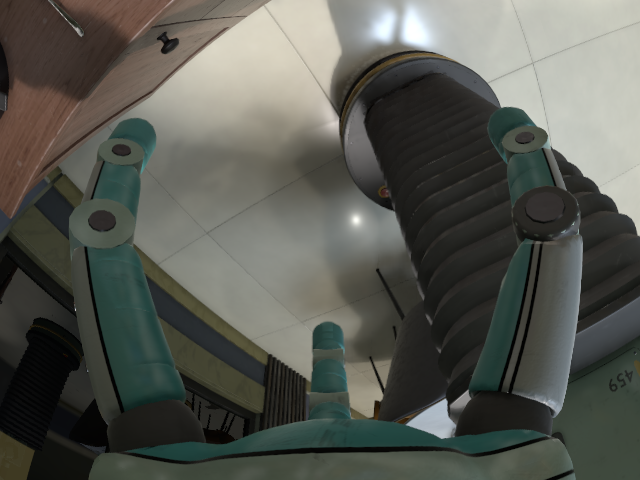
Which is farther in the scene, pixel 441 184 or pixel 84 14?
pixel 441 184

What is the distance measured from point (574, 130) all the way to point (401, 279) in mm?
1167

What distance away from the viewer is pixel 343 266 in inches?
63.84

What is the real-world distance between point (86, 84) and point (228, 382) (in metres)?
1.721

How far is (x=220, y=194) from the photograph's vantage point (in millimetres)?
1349

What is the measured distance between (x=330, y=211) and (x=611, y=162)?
1521 mm

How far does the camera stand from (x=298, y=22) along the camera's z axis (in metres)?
0.918

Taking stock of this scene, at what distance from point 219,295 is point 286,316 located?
0.411 meters

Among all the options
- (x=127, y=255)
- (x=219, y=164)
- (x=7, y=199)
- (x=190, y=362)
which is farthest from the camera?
(x=190, y=362)

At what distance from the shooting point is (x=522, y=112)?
97 mm

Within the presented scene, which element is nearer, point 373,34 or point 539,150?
point 539,150

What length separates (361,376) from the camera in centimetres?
239.4

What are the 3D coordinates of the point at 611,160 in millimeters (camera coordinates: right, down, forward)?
(1517, -414, 1183)

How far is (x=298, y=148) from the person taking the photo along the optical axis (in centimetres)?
122.2

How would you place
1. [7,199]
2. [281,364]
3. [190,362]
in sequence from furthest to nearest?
1. [281,364]
2. [190,362]
3. [7,199]

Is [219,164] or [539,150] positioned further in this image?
[219,164]

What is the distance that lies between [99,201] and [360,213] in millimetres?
1372

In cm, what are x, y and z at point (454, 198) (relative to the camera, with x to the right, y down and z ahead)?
(19.0, -5.9, 43.3)

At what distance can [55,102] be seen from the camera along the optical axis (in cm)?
31.8

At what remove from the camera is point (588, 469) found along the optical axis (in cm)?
18.7

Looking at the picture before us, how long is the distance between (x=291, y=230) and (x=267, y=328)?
0.792 m

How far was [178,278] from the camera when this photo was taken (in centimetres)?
168.1

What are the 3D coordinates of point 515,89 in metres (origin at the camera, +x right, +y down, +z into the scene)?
(0.770, -0.593, 1.031)
